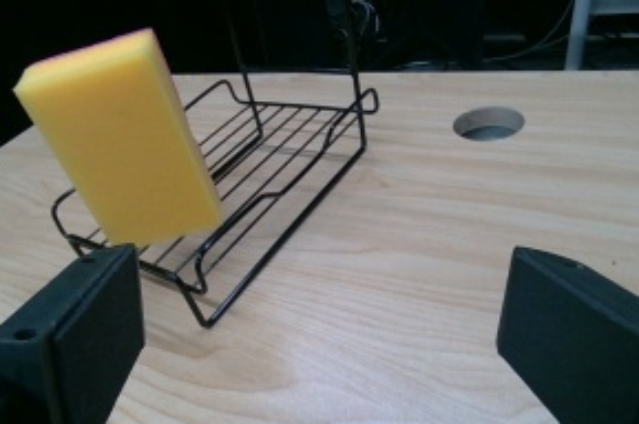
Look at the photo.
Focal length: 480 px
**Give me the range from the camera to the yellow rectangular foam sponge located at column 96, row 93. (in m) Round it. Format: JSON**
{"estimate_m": 0.23}

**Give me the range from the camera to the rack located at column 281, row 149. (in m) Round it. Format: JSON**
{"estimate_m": 0.41}

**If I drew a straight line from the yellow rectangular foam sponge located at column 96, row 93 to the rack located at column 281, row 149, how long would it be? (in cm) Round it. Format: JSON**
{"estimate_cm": 20}

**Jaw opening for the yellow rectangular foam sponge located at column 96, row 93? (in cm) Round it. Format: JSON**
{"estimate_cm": 7}

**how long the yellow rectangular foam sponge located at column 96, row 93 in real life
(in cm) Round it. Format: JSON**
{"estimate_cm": 11}

